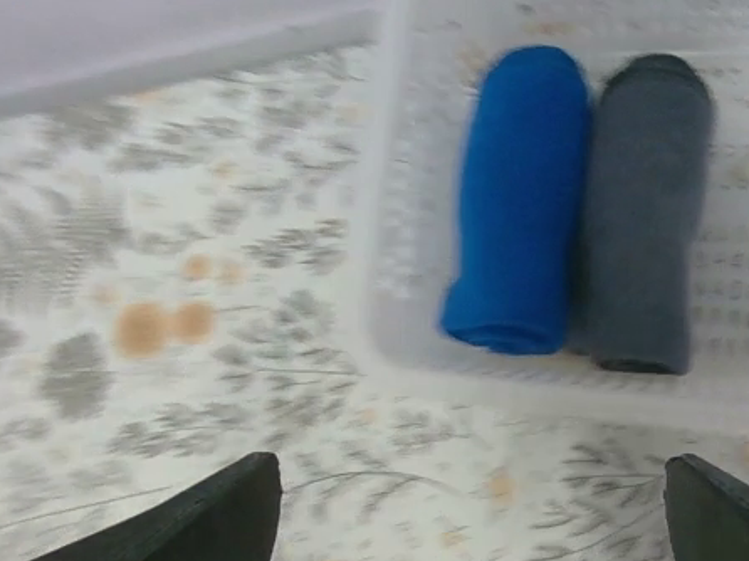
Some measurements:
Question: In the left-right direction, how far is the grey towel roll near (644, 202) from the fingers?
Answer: right: 0.082 m

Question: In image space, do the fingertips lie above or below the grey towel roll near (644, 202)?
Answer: below

